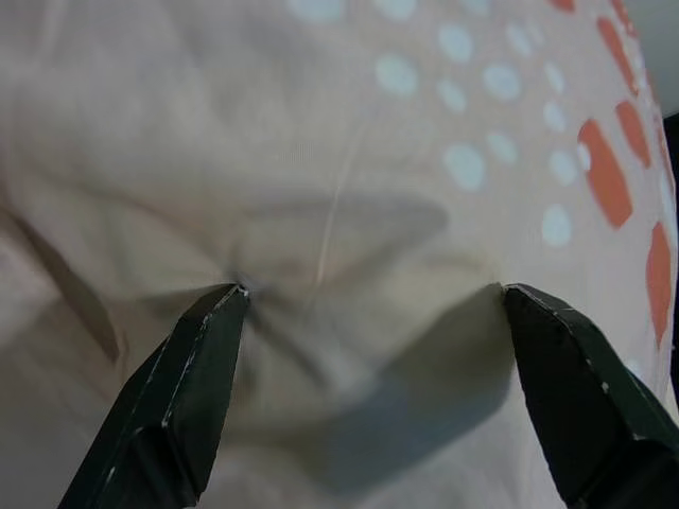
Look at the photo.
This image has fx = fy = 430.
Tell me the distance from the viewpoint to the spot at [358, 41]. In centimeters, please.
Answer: Depth: 10.3 cm.
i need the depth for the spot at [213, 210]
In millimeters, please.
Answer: It's roughly 98 mm from the lens.
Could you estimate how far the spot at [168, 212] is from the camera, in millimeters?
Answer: 99 mm from the camera.
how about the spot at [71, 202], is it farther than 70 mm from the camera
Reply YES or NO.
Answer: YES
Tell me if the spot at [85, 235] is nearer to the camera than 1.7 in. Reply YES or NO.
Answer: NO
